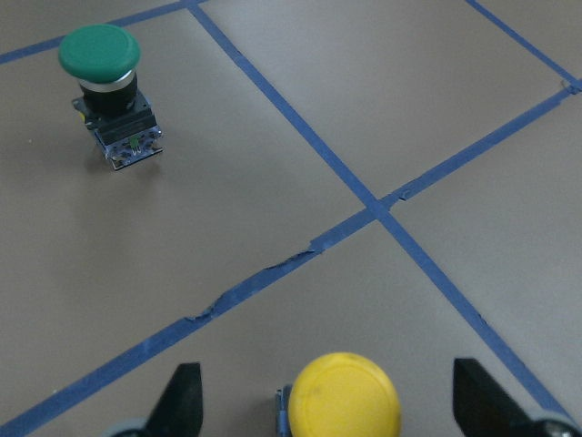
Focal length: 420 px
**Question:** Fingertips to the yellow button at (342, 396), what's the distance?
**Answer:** 21 mm

